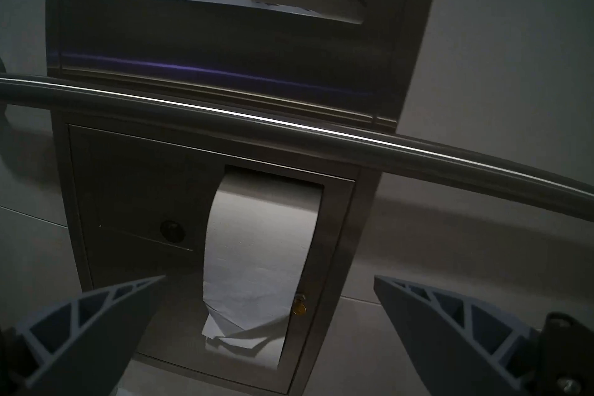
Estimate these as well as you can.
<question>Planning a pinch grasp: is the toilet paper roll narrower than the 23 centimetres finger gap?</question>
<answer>Yep</answer>
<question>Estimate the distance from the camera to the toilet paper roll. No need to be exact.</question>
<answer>35 centimetres</answer>
